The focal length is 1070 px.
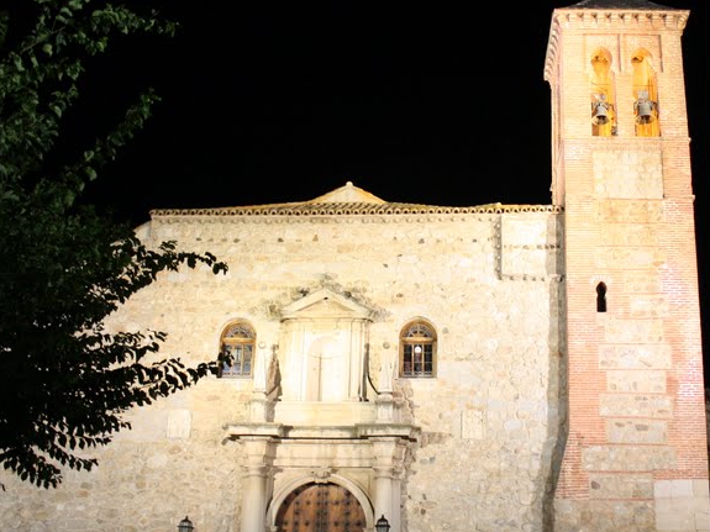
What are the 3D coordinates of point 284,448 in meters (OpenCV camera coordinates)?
(-1.38, 3.60, 21.14)

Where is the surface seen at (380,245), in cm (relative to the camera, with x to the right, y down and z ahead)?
(55, -44, 2233)

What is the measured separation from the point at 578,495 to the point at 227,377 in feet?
24.6

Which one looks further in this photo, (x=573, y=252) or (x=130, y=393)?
(x=573, y=252)

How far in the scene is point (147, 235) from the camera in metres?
23.1

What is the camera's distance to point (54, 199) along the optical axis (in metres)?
11.5

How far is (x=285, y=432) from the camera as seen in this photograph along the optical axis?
69.0ft

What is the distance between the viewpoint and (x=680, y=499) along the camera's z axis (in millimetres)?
19345

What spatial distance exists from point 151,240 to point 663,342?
10.9m

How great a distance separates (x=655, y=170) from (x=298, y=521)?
1007 cm

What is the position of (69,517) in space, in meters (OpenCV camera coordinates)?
(-5.67, 5.02, 21.64)

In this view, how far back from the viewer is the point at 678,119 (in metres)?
21.8

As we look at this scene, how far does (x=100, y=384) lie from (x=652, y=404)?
1153cm

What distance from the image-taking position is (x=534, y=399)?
20.9 metres

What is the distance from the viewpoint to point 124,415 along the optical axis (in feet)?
73.4

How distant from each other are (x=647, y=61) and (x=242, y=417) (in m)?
11.4

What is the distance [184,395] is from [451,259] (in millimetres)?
6120

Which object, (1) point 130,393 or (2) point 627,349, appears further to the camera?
(2) point 627,349

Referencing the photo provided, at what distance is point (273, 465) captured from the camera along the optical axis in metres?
21.0

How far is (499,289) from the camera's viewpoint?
853 inches
